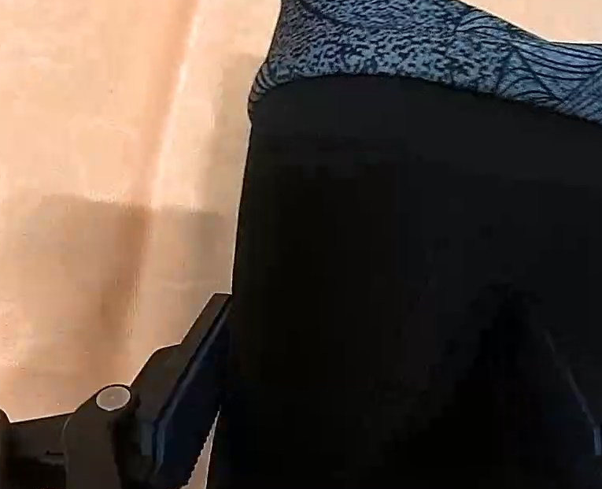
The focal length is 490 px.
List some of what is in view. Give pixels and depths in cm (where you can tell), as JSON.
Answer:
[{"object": "grey-blue patterned band", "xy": [537, 62]}, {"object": "black pants", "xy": [537, 267], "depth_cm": 10.9}]

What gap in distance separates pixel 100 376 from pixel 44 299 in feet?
0.108

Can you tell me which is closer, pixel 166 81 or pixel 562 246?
pixel 562 246

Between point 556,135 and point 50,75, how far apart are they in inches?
7.08

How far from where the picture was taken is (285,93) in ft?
0.381

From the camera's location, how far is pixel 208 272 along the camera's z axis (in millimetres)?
174

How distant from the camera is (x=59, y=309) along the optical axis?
0.156 m

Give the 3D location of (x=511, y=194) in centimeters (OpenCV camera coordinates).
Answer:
(5.1, -1.1, 10.9)

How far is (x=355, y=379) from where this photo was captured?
10.3 cm

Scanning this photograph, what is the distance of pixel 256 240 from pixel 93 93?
106 mm

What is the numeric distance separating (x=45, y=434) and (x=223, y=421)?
0.143ft

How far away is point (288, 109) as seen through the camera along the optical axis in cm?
11.5

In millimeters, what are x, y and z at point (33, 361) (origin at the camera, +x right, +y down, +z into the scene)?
(-95, 44, 149)

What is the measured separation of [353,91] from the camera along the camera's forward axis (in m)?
0.109

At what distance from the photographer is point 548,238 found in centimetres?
11.0

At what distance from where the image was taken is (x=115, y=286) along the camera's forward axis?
6.53 inches

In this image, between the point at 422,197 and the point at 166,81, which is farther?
the point at 166,81
